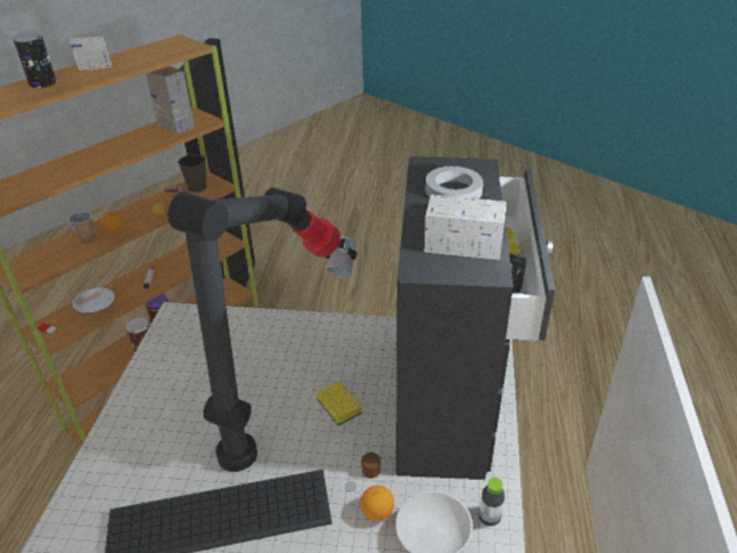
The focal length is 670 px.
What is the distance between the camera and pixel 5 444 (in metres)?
2.323

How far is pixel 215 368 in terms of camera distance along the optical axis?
4.271 ft

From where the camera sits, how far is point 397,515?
51.43 inches

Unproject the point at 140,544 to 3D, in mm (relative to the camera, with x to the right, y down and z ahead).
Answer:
(-440, 519, 1316)

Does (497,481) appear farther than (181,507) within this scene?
No

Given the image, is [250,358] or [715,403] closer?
[250,358]

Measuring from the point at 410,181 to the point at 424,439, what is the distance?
1.734 feet

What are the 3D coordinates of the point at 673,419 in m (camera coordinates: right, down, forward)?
(0.653, 0.305, 1.381)

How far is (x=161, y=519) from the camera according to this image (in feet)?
4.458

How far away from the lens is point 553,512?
203.6 cm

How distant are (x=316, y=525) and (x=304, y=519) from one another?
0.090 feet

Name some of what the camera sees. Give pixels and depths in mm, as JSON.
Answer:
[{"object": "bowl", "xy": [434, 525], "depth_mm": 1332}, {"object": "cup", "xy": [340, 262], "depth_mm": 1634}, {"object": "box", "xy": [464, 226], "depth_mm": 1130}, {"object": "keyboard", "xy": [215, 519], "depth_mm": 1350}]

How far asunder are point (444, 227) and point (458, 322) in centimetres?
16.5

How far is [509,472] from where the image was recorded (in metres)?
1.431

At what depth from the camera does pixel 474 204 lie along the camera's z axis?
45.55 inches

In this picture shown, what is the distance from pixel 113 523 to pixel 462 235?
895 millimetres

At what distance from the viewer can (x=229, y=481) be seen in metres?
1.439
